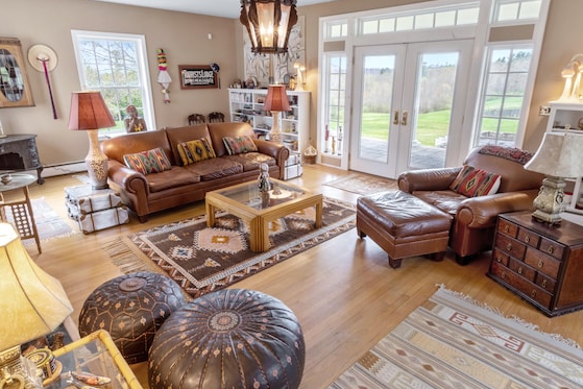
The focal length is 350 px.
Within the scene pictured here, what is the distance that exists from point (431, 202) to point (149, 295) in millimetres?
2585

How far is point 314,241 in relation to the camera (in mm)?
3497

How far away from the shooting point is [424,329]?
2296 mm

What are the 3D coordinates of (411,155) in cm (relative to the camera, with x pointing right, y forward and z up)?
(182, 522, 59)

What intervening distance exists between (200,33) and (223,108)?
1534 mm

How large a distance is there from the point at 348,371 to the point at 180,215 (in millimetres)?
2855

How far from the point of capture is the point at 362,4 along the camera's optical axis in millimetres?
5183

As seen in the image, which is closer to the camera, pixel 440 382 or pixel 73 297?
pixel 440 382

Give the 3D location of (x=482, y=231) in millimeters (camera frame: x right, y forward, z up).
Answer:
(1633, 2943, -311)

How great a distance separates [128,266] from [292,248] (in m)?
1.47

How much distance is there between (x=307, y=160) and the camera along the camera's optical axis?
21.4 ft

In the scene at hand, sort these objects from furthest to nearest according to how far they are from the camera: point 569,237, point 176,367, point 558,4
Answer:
point 558,4, point 569,237, point 176,367

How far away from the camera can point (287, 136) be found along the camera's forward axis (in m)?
6.72

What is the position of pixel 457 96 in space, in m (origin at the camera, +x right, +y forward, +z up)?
(2.20, 4.54, 1.30)

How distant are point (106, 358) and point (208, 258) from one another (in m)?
1.70

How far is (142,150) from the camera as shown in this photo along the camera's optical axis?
14.6 ft

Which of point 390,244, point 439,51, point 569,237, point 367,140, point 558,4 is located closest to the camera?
point 569,237

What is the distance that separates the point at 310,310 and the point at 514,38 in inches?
152

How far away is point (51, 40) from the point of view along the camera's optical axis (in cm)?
521

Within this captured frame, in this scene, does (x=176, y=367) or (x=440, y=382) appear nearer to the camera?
(x=176, y=367)

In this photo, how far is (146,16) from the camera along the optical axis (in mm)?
6045

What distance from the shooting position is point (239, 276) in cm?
290

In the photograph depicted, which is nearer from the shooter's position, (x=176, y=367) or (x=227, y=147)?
(x=176, y=367)
